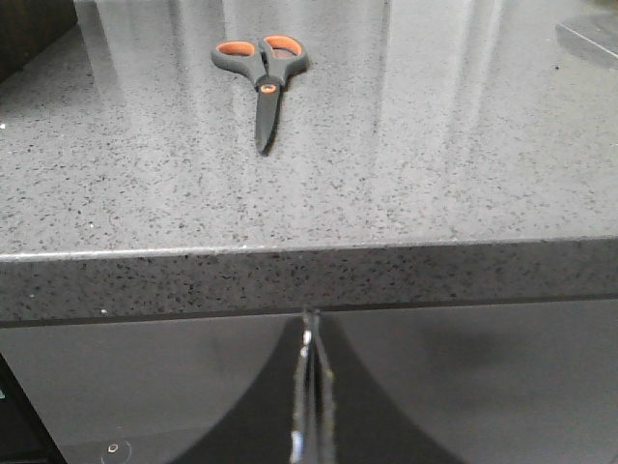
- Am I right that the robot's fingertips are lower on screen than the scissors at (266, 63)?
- Yes.
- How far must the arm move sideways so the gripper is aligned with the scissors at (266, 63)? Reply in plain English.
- It's 1.3in left.
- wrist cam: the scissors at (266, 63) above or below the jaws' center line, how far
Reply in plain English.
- About 2.2in up.
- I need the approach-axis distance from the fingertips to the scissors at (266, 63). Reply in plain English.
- Roughly 12.0in.
